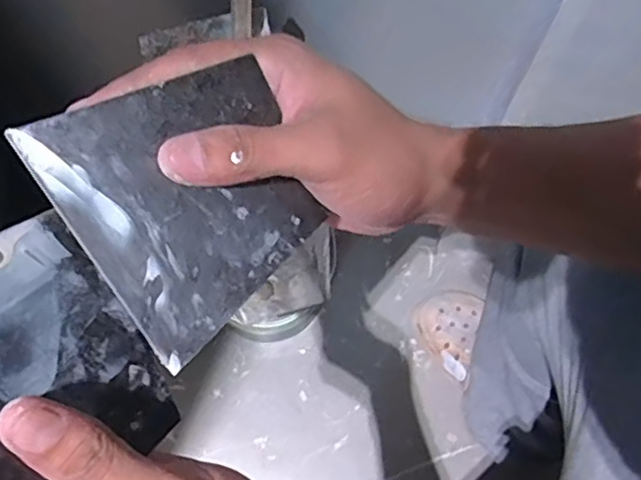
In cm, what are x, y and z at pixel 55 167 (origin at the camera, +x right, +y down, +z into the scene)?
(-9.7, -2.6, 22.4)

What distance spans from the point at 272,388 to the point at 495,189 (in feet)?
1.981

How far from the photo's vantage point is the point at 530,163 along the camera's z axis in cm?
30.2

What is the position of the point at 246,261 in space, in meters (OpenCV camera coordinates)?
(-0.032, 0.010, 0.266)

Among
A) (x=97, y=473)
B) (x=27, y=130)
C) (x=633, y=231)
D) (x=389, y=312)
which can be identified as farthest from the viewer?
(x=389, y=312)

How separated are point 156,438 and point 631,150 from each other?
276mm

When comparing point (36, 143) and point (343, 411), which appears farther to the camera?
point (343, 411)

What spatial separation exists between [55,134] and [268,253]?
0.319ft

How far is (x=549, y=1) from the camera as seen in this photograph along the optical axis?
0.542 m

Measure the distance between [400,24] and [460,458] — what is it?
1.799 ft

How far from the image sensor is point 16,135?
21.7 cm

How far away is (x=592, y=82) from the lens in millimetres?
508

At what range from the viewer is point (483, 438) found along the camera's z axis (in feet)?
2.463

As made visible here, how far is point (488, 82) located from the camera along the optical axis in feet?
2.006

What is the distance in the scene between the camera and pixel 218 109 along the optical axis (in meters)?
0.253

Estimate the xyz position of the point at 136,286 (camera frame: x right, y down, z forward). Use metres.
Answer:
(-0.074, 0.019, 0.244)

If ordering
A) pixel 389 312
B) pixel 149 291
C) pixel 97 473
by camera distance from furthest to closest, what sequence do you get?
pixel 389 312, pixel 149 291, pixel 97 473

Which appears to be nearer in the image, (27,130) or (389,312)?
(27,130)

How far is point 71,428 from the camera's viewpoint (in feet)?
0.630

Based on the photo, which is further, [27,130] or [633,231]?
[633,231]

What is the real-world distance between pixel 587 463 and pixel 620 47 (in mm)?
305

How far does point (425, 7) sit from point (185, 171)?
17.19 inches

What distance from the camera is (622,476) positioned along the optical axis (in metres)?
0.368
